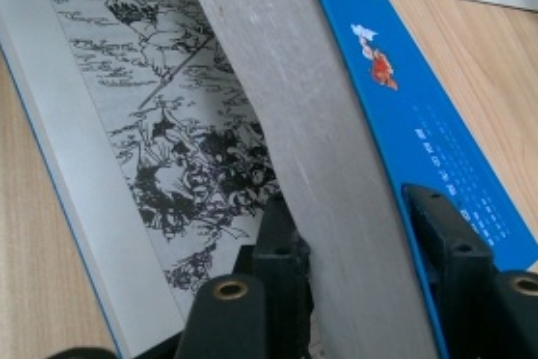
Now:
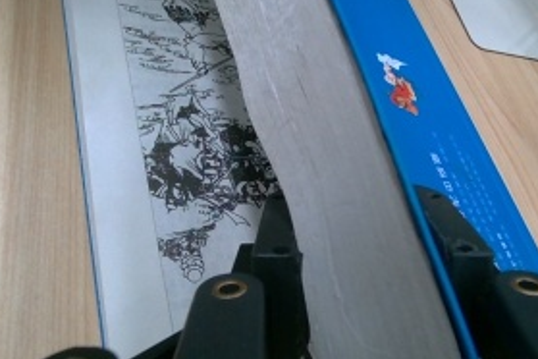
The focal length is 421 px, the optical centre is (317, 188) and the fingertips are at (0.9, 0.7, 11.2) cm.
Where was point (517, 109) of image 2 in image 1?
[490, 57]
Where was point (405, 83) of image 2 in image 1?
[381, 56]
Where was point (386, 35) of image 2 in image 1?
[358, 6]
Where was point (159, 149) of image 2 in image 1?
[142, 176]
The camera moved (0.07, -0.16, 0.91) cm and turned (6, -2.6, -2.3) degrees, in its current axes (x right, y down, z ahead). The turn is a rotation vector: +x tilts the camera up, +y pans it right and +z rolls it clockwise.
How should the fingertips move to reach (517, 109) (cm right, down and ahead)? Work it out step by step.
In image 1: (490, 57)
Lens distortion: small
With the camera's turn undone = (490, 57) rotated by (-6, 2.6, 2.3) degrees = (512, 109)
Parallax in x = 512 - 517 = -5 px, too small to triangulate
Depth by eye: about 28.3 cm
Right of the camera: about 13.6 cm
Down from the camera: about -5.4 cm
From the fingertips = (right, down, depth) - fingertips = (13.6, -5.4, 28.3) - (0.9, 0.7, 11.2) = (12.7, -6.1, 17.1) cm
Between the fingers? no
